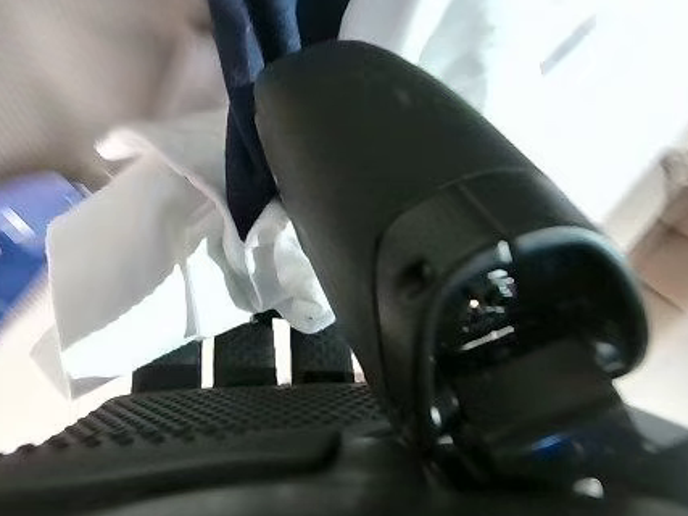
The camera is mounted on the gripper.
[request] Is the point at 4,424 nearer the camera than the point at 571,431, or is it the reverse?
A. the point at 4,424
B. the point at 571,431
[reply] B.
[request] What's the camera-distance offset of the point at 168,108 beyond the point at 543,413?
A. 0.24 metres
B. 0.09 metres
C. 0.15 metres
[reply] C.
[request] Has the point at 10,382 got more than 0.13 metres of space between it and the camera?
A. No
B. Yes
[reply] B.
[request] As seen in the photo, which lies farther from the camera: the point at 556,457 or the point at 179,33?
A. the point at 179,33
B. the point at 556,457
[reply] A.
